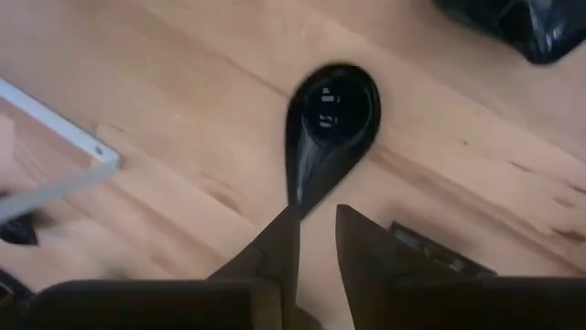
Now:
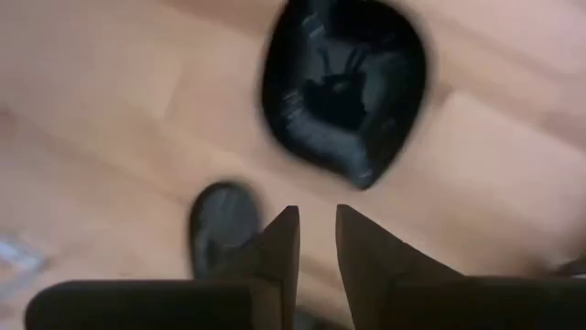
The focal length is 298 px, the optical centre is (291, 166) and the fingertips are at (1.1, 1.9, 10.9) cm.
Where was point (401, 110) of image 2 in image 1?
out of view
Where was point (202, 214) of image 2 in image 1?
[304, 107]
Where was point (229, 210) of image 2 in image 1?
[337, 102]
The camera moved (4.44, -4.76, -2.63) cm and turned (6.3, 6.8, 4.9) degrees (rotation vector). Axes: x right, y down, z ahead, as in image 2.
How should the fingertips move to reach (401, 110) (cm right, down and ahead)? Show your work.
In image 1: out of view, so can't triangulate
Depth by eye ≈ 16.2 cm
Right of the camera = (x − centre x) × depth ÷ focal length = (401 − 291) × 16.2 ÷ 298 = 6.0 cm
Down from the camera = (y − centre y) × depth ÷ focal length = (110 − 166) × 16.2 ÷ 298 = -3.0 cm
Offset = (right, down, depth) − fingertips = (6.0, -3.0, 16.2) − (1.1, 1.9, 10.9) = (4.9, -4.9, 5.3) cm
Would closing now pinch that exact spot? no
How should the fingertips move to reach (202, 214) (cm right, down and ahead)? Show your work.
In image 1: (304, 107)
Lens distortion: small
Corrected for the turn = (304, 107) rotated by (-6.3, -6.8, -4.9) degrees = (265, 141)
Shift in y = 141 − 214 = -73 px
Pixels from centre = 141 − 166 = -25 px
Depth = (focal length × move down − pixels from centre × move ahead) ÷ shift = (298 × (-4.76) − (-25) × (-2.63)) ÷ (-73) = (-1418.48 − 65.75) ÷ (-73) = -1484.23 ÷ (-73) = 20.3 cm
Right of the camera = (x − centre x) × depth ÷ focal length = (202 − 291) × 20.3 ÷ 298 = -6.1 cm
Down from the camera = (y − centre y) × depth ÷ focal length = (214 − 166) × 20.3 ÷ 298 = 3.3 cm
Offset = (right, down, depth) − fingertips = (-6.1, 3.3, 20.3) − (1.1, 1.9, 10.9) = (-7.2, 1.4, 9.4) cm
Would closing now pinch that exact spot? no
